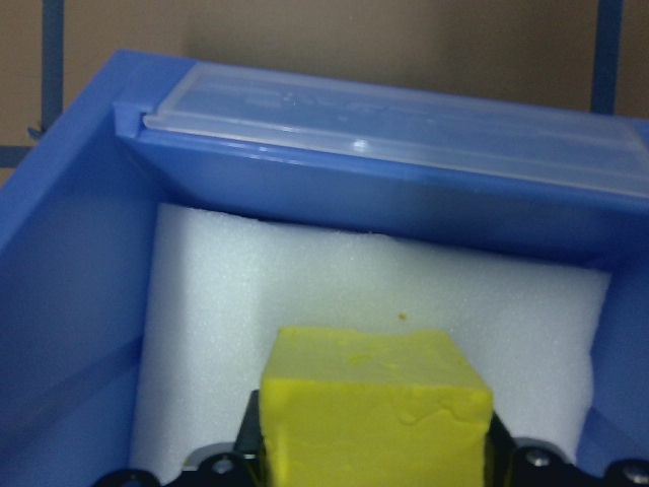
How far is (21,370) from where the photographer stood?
121 millimetres

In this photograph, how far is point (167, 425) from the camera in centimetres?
18.4

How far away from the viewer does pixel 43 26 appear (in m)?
0.209

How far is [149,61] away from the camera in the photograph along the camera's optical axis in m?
0.161

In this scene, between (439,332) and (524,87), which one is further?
(524,87)

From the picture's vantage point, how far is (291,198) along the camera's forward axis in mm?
164

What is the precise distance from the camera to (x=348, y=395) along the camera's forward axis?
12.1cm

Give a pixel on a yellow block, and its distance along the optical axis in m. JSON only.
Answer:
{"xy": [375, 406], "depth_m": 0.121}

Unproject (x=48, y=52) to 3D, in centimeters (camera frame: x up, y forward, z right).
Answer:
(8.6, 21.0, -12.6)

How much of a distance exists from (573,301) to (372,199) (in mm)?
86

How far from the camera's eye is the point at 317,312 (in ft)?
0.586

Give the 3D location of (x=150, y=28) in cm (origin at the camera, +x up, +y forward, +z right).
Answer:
(9.5, 20.7, -7.8)

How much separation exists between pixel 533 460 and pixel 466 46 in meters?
0.163

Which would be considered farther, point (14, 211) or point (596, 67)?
point (596, 67)

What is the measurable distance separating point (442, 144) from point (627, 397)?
0.107 meters

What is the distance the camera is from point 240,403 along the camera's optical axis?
182 mm

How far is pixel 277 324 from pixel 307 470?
67 mm

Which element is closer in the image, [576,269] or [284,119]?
[284,119]
